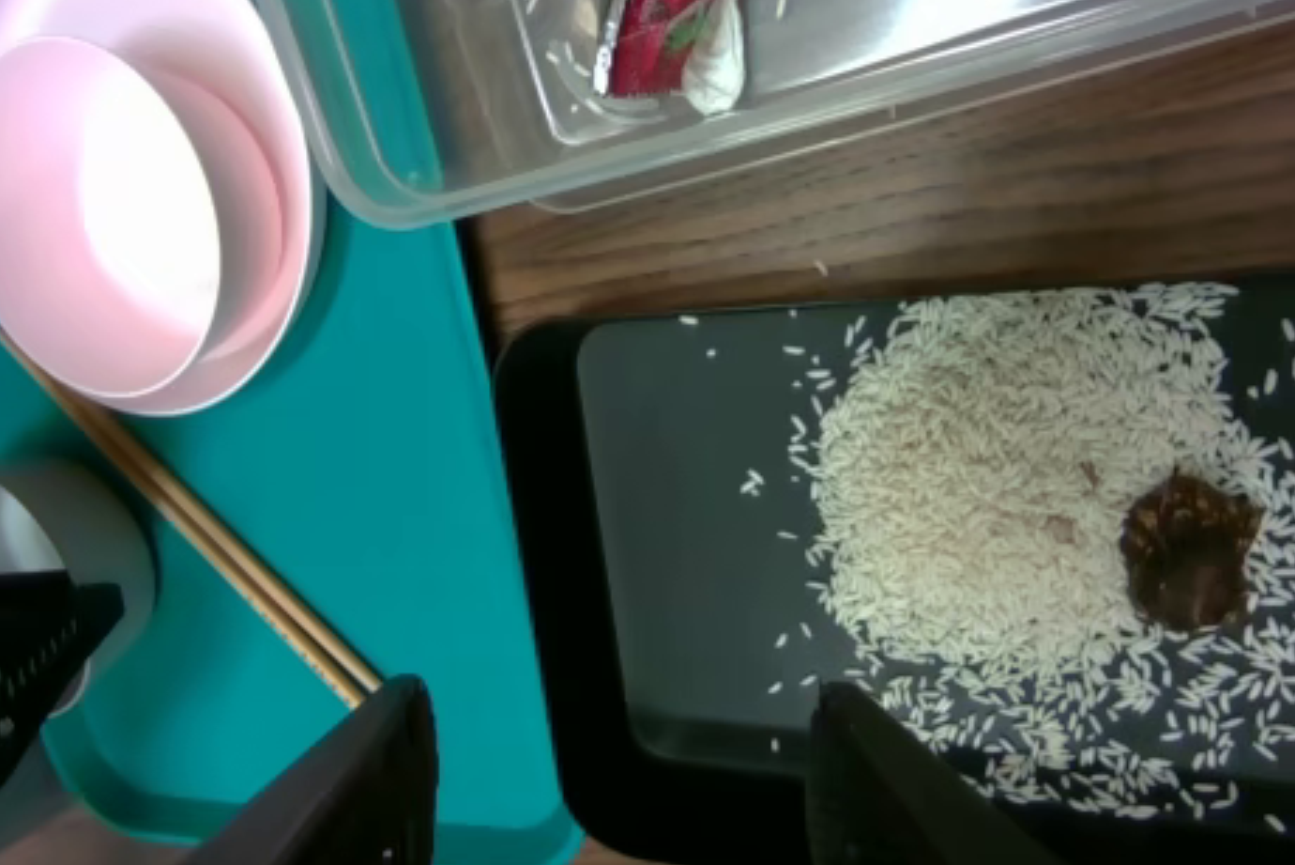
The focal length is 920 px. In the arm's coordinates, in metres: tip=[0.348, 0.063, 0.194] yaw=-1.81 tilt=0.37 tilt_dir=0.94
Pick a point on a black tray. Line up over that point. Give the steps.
Black tray: pixel (640, 421)
Where the gripper would land: (844, 334)
Offset right in the image ≈ -0.064 m
Offset up in the image ≈ -0.035 m
Image right, in the arm's axes = (cos(yaw), sin(yaw)) = (cos(-1.81), sin(-1.81)) = (-0.237, -0.972)
Image up, in the arm's axes = (-sin(yaw), cos(yaw)) = (0.972, -0.237)
Move = offset right × image right + offset up × image up = -0.064 × (-0.237, -0.972) + (-0.035) × (0.972, -0.237) = (-0.019, 0.071) m
Goal = tip + move = (0.348, 0.063) + (-0.019, 0.071) = (0.329, 0.134) m
Distance to move = √((-0.019)² + 0.071²) = 0.073 m
Lined up to begin with (within 0.02 m)? 0.073 ≥ 0.02, so no
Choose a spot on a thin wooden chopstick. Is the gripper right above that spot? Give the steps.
Thin wooden chopstick: pixel (316, 641)
Where the gripper would land: (844, 334)
Offset right in the image ≈ -0.204 m
Offset up in the image ≈ -0.147 m
Image right, in the arm's axes = (cos(yaw), sin(yaw)) = (cos(-1.81), sin(-1.81)) = (-0.237, -0.972)
Image up, in the arm's axes = (-sin(yaw), cos(yaw)) = (0.972, -0.237)
Move = offset right × image right + offset up × image up = -0.204 × (-0.237, -0.972) + (-0.147) × (0.972, -0.237) = (-0.095, 0.233) m
Goal = tip + move = (0.348, 0.063) + (-0.095, 0.233) = (0.253, 0.296) m
Distance to move = √((-0.095)² + 0.233²) = 0.252 m
Lined up (within 0.02 m)? 0.252 ≥ 0.02, so no
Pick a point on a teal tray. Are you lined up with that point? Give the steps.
Teal tray: pixel (339, 457)
Where the gripper would land: (844, 334)
Offset right in the image ≈ -0.188 m
Offset up in the image ≈ -0.065 m
Image right, in the arm's axes = (cos(yaw), sin(yaw)) = (cos(-1.81), sin(-1.81)) = (-0.237, -0.972)
Image up, in the arm's axes = (-sin(yaw), cos(yaw)) = (0.972, -0.237)
Move = offset right × image right + offset up × image up = -0.188 × (-0.237, -0.972) + (-0.065) × (0.972, -0.237) = (-0.019, 0.198) m
Goal = tip + move = (0.348, 0.063) + (-0.019, 0.198) = (0.329, 0.261) m
Distance to move = √((-0.019)² + 0.198²) = 0.199 m
Lined up (within 0.02 m)? 0.199 ≥ 0.02, so no
